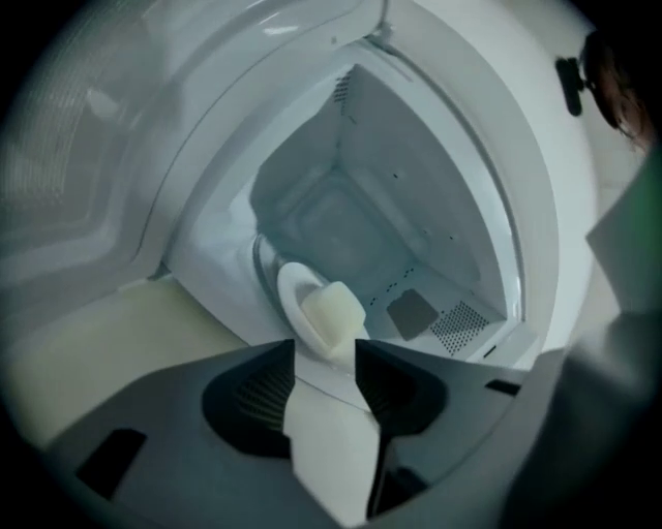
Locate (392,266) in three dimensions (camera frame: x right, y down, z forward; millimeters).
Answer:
(130, 7, 317)

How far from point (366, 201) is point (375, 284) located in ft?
0.557

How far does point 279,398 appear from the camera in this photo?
0.242 ft

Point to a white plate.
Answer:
(299, 300)

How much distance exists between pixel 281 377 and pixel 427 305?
0.248m

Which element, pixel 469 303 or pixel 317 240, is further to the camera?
pixel 317 240

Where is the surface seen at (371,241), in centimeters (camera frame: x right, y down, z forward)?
(8.4, -4.4, 31.0)

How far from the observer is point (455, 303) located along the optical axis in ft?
0.647

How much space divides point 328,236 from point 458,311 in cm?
25.7

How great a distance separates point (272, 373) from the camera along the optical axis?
6.7 centimetres

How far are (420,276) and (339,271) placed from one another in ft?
0.529

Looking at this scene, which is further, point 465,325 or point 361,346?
point 465,325

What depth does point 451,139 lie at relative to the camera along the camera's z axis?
0.076 m

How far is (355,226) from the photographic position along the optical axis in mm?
305

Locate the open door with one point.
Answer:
[83,156]

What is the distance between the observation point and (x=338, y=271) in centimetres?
31.2

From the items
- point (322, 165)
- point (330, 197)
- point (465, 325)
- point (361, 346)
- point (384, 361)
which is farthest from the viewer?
point (330, 197)

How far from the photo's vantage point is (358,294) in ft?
1.042

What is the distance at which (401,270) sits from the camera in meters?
0.314
